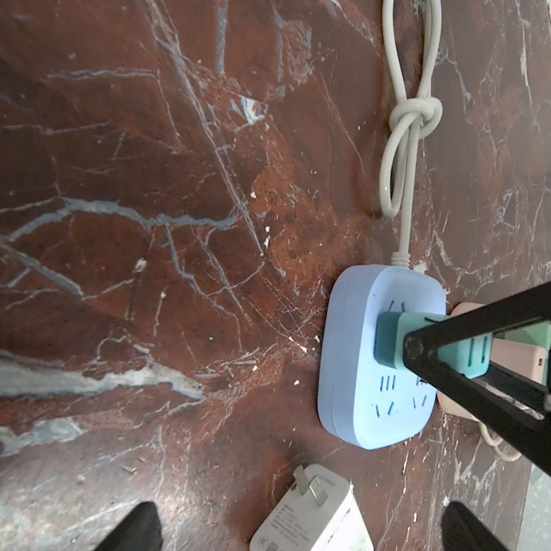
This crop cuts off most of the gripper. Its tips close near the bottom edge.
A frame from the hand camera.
how far in front of the tool tip is the white charger seen at [312, 548], along the approach
Use cm. Round it. Leave out the unit. 4
In the gripper's frame of reference, is the white charger seen at [312, 548] up or down from the jaws' axis, and how much? Use cm. Round it. Leave out the unit. Positive means up. -8
